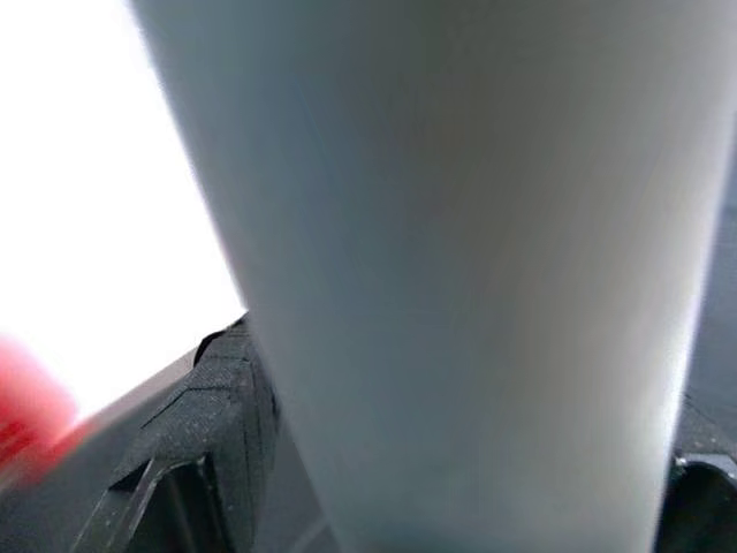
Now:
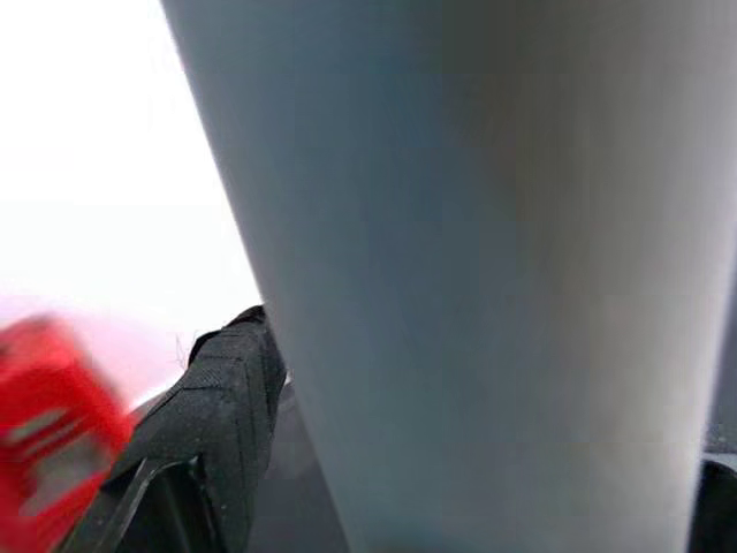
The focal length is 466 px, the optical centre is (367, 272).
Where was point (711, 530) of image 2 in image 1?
on the gripper
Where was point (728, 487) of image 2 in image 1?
on the gripper
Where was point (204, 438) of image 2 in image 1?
on the gripper
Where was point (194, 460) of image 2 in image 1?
on the gripper
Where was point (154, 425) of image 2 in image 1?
on the gripper
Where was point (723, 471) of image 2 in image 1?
on the gripper
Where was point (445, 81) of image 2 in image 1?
out of view
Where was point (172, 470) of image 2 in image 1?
on the gripper
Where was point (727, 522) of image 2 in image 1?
on the gripper
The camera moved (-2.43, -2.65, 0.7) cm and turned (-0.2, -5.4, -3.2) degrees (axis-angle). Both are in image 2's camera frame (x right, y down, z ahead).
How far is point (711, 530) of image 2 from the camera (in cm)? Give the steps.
Same point in image 1: it moves with the camera, so can't triangulate
Estimated depth ≈ 6.2 cm
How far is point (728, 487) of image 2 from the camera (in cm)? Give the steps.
Same point in image 1: it moves with the camera, so can't triangulate
Estimated depth ≈ 6.2 cm
